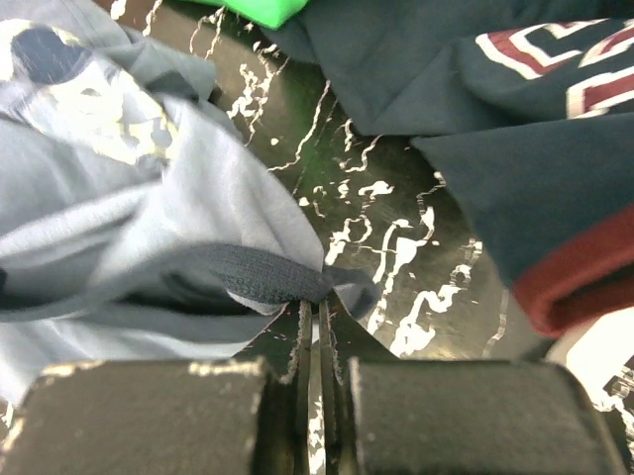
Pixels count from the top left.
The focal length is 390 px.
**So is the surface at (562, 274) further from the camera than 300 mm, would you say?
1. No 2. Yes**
1

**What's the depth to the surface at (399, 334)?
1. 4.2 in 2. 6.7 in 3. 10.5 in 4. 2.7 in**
3

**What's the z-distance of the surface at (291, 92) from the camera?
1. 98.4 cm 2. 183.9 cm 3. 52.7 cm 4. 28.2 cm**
4

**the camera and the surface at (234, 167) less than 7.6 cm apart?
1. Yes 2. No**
2

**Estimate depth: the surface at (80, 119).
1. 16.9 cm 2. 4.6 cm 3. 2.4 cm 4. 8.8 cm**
1

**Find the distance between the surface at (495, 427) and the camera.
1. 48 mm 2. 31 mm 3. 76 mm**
2

